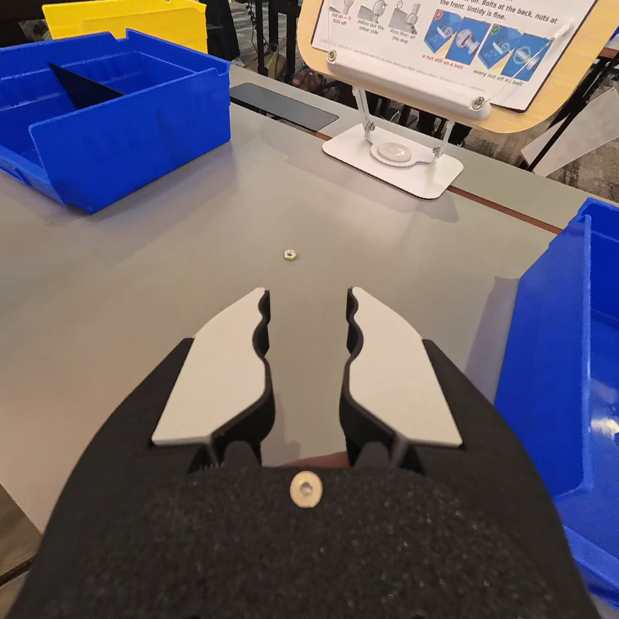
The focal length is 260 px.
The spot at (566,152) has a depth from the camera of 168.1 centimeters.
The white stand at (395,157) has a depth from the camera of 45.4 centimeters.
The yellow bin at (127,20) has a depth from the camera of 46.7 centimeters.
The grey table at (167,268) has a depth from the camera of 28.8 centimeters.
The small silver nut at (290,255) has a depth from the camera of 31.5 centimeters.
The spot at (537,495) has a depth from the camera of 5.2 centimeters.
